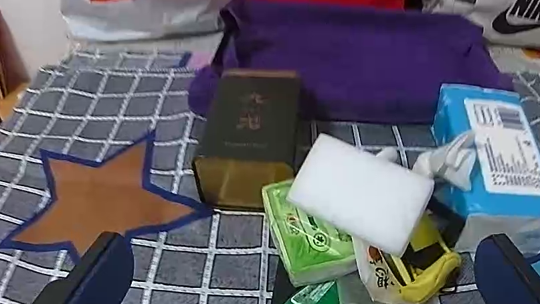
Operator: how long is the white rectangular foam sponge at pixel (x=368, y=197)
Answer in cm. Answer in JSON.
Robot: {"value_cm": 7.8}
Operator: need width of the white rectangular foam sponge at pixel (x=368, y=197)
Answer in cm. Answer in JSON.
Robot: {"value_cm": 4.8}
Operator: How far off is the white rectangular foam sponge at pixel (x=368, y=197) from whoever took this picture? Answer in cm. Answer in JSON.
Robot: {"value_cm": 23.9}
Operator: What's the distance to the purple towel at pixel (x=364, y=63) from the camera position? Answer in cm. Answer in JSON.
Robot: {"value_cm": 50.6}
